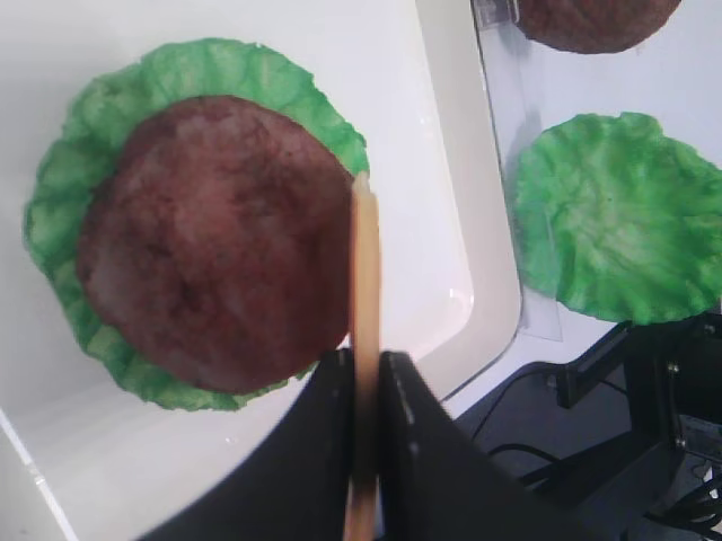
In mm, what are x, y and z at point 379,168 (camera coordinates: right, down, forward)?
(8, -35, 251)

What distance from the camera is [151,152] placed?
153mm

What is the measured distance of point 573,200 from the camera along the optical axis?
298 millimetres

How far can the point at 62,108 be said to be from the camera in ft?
0.567

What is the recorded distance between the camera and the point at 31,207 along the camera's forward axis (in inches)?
6.11

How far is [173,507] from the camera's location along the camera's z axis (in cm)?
21.0

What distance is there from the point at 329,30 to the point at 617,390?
37.1 cm

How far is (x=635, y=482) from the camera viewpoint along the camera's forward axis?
0.407 meters

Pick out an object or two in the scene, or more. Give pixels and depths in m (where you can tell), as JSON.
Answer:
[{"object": "cheese", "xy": [363, 272]}, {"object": "patty", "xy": [216, 241], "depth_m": 0.163}]

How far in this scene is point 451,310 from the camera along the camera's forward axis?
29.0 cm

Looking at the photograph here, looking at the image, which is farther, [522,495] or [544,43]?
[544,43]

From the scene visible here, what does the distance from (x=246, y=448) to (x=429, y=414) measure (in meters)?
0.158

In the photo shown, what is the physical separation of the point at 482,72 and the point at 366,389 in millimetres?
189

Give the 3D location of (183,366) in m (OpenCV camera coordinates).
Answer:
(-0.052, 0.035, 0.162)

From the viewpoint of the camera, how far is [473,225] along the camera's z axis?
284 mm

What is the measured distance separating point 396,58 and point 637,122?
0.119 metres

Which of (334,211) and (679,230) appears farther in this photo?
(679,230)

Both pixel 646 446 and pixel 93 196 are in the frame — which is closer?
pixel 93 196
